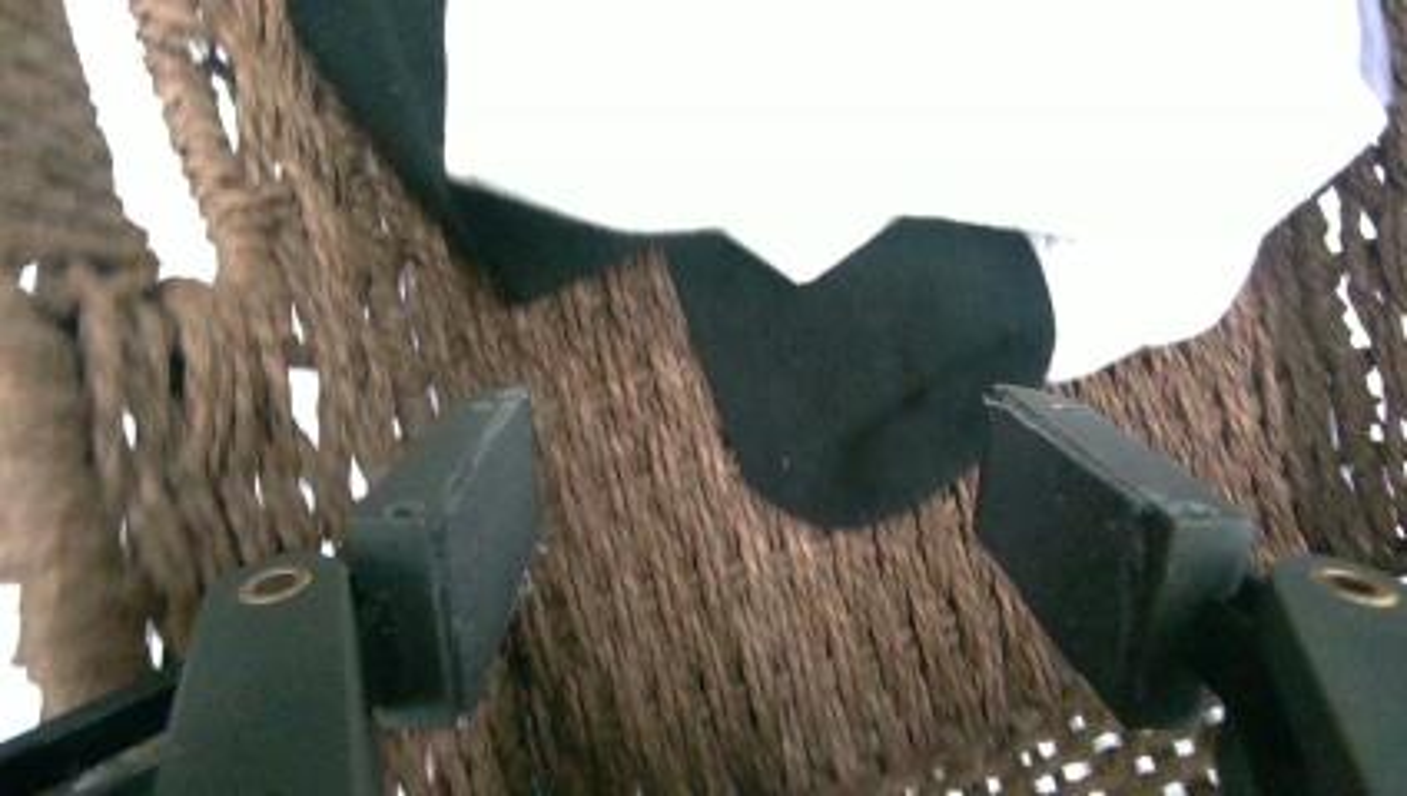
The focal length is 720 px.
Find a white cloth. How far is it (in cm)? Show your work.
Position in the image: (897, 114)
Opposite edges: (496, 189), (1315, 189)
Size in the image = 1315 - 496 = 819 px
True size ~ 18.9 cm
Depth = focal length * true size / size in the image = 720 * 18.9 / 819 = 16.6 cm
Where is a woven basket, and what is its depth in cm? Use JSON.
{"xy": [665, 661], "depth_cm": 18.6}
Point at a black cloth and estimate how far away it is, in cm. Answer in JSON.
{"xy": [864, 399], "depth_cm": 17.8}
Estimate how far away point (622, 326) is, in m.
0.183
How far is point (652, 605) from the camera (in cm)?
18.6
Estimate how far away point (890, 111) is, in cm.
16.2
